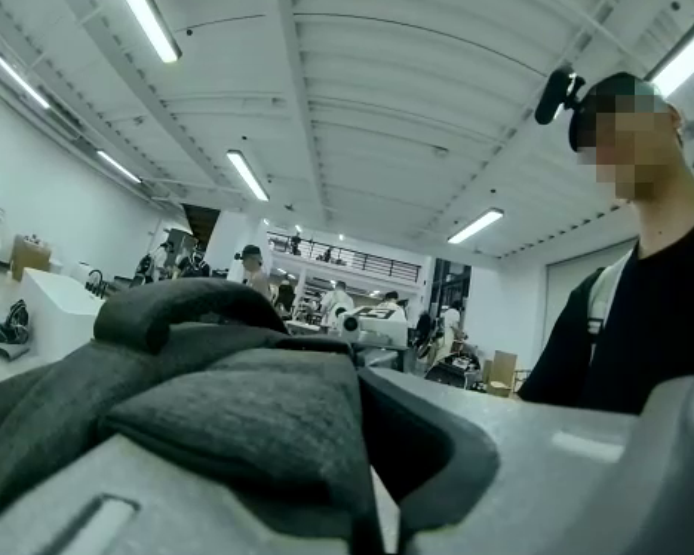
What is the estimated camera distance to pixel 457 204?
103.86 inches

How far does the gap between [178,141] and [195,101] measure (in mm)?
775

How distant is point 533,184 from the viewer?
6.263 feet

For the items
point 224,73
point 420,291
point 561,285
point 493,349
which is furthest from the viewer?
point 420,291

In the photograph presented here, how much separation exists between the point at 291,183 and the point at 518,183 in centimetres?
295.8

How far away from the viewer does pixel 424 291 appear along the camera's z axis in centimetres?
436.2

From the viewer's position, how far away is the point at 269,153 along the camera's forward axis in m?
2.531

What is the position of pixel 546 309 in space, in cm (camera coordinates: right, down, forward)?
(302.1, 53.3, 274.2)

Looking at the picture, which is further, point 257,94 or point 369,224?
point 369,224

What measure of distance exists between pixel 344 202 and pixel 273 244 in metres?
1.726

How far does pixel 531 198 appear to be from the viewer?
210.2 centimetres

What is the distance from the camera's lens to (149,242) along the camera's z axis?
4069 mm

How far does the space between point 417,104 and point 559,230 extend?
274.5 centimetres

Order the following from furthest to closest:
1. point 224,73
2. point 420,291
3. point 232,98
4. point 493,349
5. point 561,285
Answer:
point 420,291 > point 493,349 > point 561,285 > point 232,98 > point 224,73

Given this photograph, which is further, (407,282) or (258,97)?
(407,282)

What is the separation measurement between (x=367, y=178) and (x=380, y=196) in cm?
40.2

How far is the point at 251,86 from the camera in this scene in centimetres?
159.0

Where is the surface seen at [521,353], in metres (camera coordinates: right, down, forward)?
(2.723, 1.245, 2.937)

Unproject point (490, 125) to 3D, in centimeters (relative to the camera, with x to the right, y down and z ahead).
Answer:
(121.9, -128.2, 147.2)

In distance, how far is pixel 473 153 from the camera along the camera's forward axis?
1.833 meters

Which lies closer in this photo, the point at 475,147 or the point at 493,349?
the point at 475,147

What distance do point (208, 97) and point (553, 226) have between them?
4.565 m

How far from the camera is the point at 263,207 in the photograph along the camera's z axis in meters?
3.715
